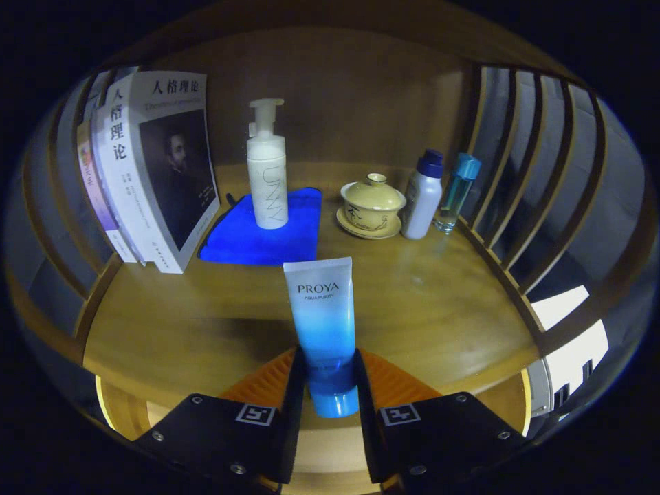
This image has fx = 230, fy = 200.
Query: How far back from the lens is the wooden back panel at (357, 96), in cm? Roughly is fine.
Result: Roughly 25cm.
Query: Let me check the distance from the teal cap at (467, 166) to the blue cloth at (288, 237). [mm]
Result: Roughly 260mm.
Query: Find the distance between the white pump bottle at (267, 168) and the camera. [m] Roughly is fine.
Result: 0.21m or so.
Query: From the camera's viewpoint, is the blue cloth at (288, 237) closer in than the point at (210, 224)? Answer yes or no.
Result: Yes
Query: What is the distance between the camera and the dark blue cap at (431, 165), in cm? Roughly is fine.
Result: It's 23cm away.
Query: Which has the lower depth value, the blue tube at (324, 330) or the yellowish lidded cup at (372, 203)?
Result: Should be the blue tube.
